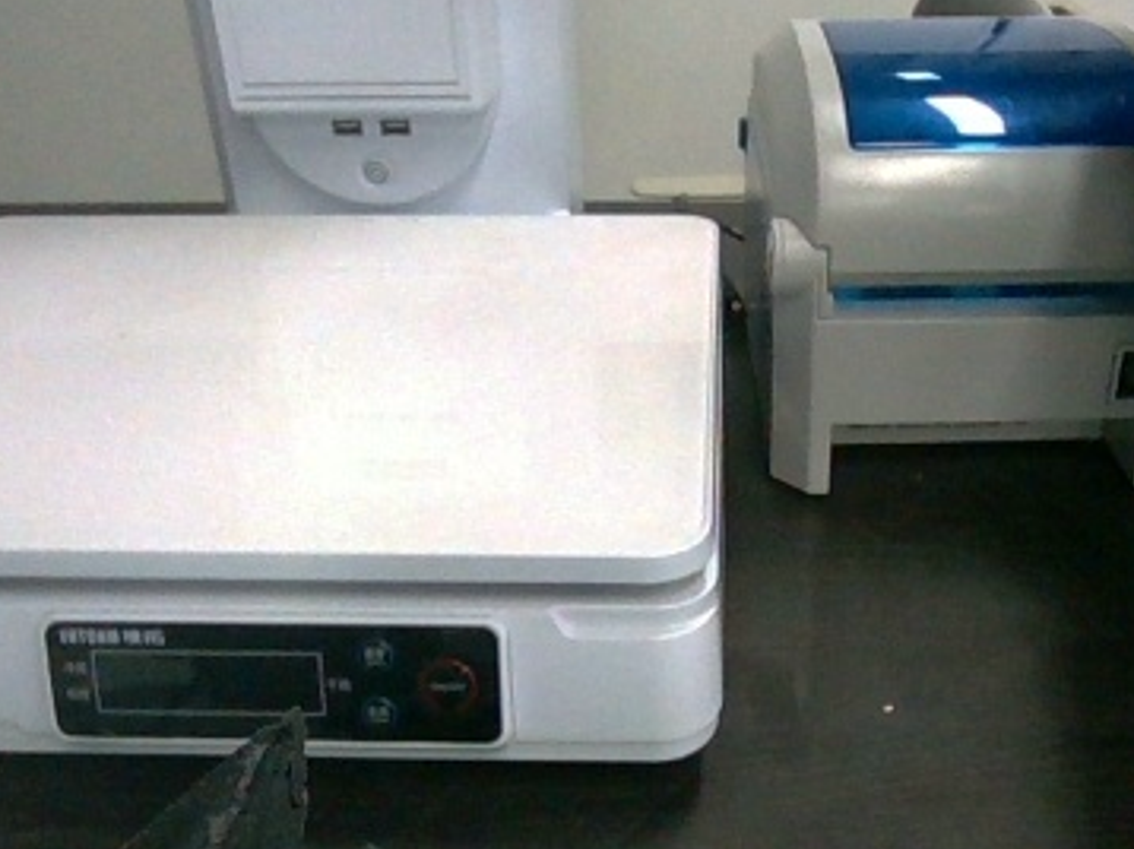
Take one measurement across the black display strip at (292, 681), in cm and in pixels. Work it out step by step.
Physical span ~ 13.0 cm
Edges: (48, 678), (501, 685)
Span in the image = sqrt((501 - 48)**2 + (685 - 678)**2) = 453 px
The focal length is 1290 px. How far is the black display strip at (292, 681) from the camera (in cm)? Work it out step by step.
Depth = focal length * physical span / span in the image = 1290 * 13.0 / 453 = 37.0 cm
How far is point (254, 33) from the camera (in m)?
0.59
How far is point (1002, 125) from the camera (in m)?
0.49
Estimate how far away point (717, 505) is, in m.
0.39
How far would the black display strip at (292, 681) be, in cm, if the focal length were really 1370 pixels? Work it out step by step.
Depth = focal length * physical span / span in the image = 1370 * 13.0 / 453 = 39.3 cm
